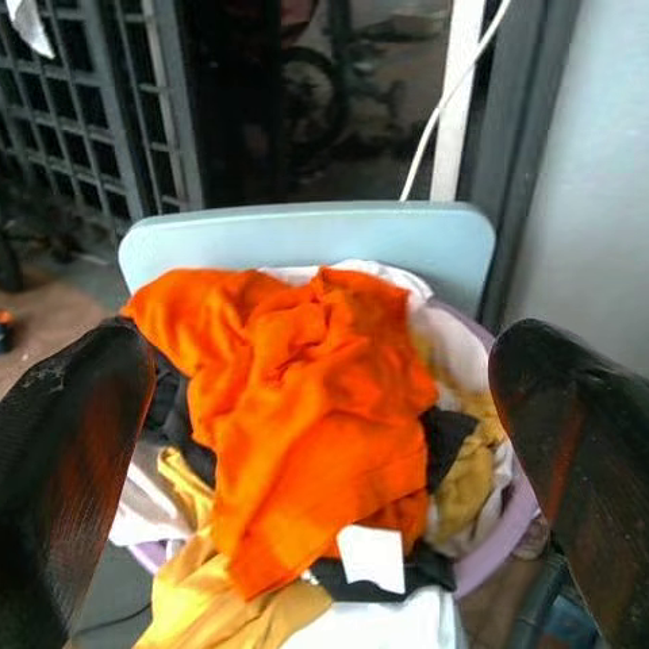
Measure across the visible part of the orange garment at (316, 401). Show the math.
Real size ≈ 16.1 cm
Endpoints: (197, 439), (424, 368)
Apparent size = √((424 − 197)² + (439 − 368)²) = 238 px
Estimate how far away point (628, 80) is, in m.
0.715
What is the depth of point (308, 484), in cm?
29.6
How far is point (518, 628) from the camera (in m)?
0.833
